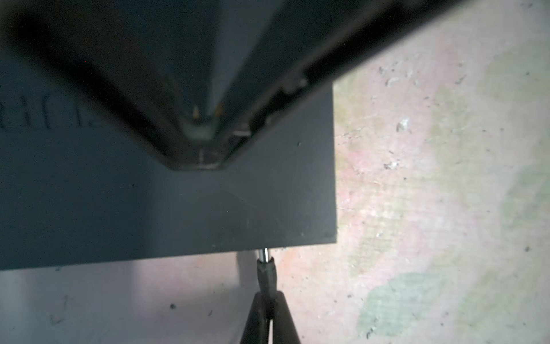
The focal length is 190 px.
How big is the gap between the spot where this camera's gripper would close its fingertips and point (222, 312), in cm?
2.8

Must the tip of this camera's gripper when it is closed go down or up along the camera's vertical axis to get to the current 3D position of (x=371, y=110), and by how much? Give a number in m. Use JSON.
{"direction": "up", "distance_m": 0.085}

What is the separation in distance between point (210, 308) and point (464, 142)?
0.495 feet

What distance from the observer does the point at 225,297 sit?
102 mm

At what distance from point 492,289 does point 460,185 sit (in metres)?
0.059

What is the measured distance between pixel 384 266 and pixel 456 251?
3.9 centimetres

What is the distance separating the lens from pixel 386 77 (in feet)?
0.296

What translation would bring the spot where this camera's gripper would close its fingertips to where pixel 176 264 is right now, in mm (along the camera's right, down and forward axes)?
(-46, -14, 5)

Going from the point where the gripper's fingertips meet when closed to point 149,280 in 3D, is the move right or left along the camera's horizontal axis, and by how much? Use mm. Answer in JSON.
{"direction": "left", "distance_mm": 61}

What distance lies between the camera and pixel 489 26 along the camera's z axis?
0.289ft

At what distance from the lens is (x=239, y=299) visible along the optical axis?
10.3 cm

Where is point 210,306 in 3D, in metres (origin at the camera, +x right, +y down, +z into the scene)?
(-0.030, 0.059, 0.103)

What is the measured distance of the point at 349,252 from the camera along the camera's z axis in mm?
101

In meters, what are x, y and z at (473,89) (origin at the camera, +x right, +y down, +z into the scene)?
(0.097, -0.044, 0.091)

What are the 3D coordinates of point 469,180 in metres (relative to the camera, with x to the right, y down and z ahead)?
(0.101, -0.004, 0.097)

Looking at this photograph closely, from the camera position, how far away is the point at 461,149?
0.095 metres

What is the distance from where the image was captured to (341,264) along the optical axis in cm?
10.1

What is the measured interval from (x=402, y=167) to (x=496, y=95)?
2.07 inches

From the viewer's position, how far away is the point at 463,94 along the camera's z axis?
0.092 metres

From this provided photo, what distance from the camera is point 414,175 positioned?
96mm

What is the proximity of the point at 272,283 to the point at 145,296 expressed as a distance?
7.1 cm

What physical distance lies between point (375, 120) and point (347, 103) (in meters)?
0.016
